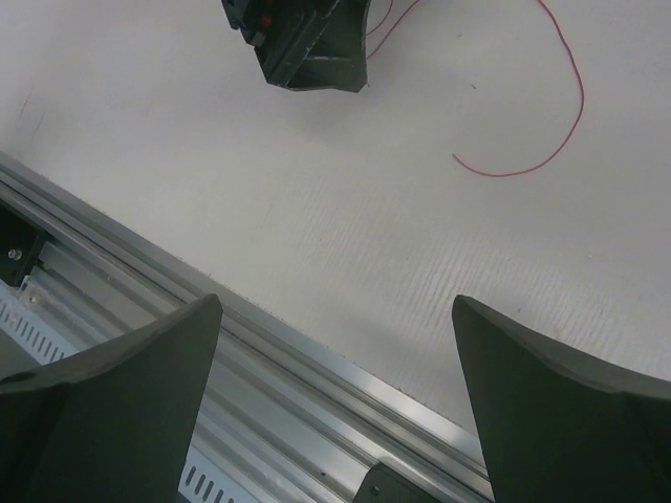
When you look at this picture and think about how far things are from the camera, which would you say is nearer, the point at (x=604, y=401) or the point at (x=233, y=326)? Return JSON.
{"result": "point at (x=604, y=401)"}
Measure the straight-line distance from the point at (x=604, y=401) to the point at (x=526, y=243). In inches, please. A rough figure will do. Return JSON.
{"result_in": 9}
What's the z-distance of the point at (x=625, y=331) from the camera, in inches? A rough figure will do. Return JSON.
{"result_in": 10}
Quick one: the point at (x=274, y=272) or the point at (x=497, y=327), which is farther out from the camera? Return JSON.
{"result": "point at (x=274, y=272)"}
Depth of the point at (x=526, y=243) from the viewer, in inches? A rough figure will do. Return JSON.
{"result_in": 11}
